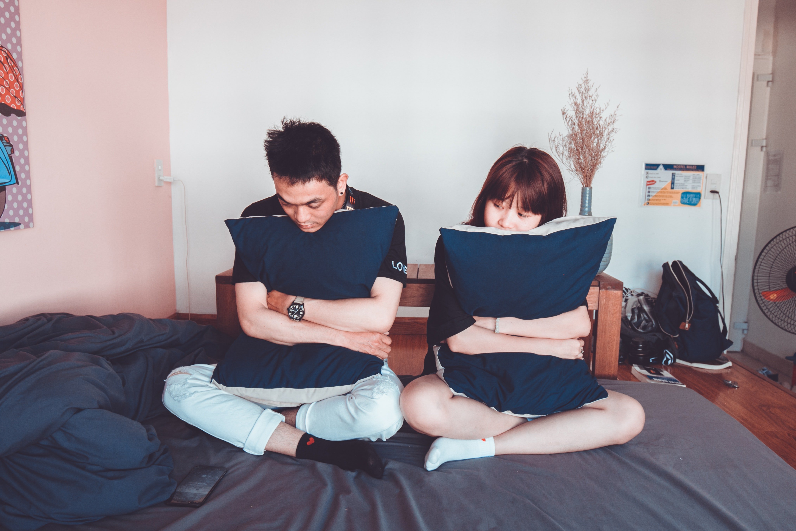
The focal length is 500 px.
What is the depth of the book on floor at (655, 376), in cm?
251.6
